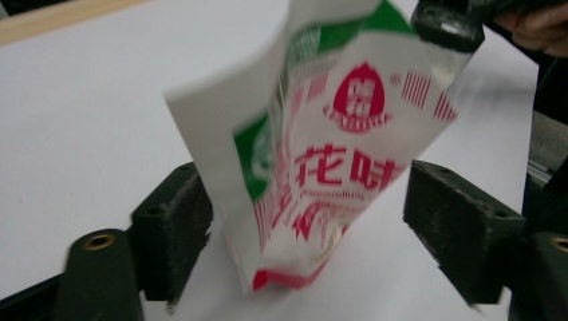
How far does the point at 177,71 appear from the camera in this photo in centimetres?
31.6

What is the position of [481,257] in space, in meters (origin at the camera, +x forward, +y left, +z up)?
(0.070, -0.049, -0.024)

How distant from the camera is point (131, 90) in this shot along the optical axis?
288mm

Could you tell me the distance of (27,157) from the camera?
22.5cm

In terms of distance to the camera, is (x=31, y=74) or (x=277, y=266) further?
(x=31, y=74)

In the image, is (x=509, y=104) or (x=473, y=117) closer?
(x=473, y=117)

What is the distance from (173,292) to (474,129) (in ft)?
1.21

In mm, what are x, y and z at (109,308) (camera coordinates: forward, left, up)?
(47, 29, -24)

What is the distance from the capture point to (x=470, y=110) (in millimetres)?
356

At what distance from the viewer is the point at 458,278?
78 mm

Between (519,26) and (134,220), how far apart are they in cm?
38.2

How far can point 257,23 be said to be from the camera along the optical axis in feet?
1.34

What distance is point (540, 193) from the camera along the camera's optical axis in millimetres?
379

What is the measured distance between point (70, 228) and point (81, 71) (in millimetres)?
178

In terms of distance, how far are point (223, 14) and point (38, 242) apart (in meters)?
0.35

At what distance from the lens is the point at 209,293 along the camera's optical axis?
18.7 cm

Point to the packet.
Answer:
[322,154]

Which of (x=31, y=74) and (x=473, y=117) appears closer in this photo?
(x=31, y=74)
